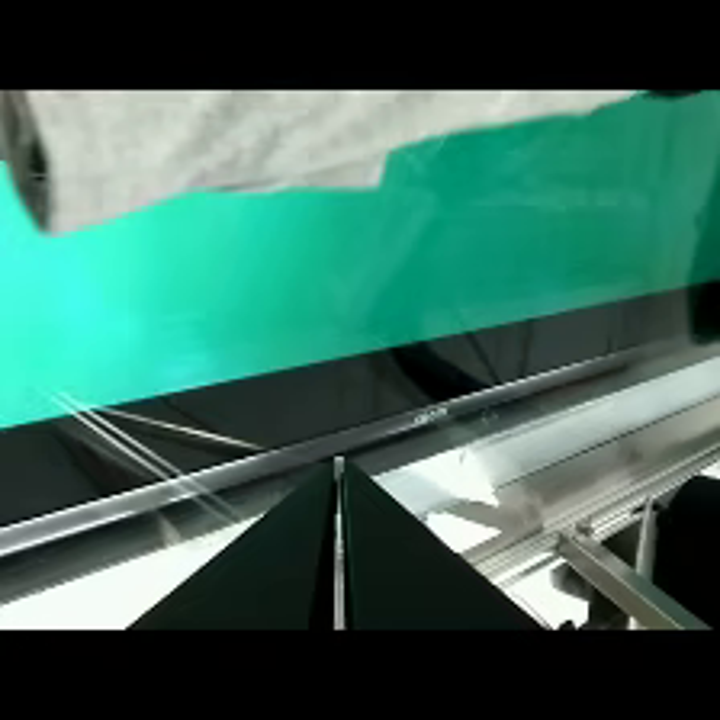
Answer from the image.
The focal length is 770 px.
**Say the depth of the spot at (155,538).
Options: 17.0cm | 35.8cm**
35.8cm

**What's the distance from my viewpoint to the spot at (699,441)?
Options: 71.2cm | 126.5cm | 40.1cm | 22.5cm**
71.2cm

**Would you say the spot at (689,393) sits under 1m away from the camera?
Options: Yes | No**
Yes

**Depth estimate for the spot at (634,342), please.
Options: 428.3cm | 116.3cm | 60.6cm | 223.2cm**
60.6cm

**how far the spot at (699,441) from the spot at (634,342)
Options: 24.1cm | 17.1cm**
17.1cm

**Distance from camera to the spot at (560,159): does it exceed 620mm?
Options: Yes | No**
No

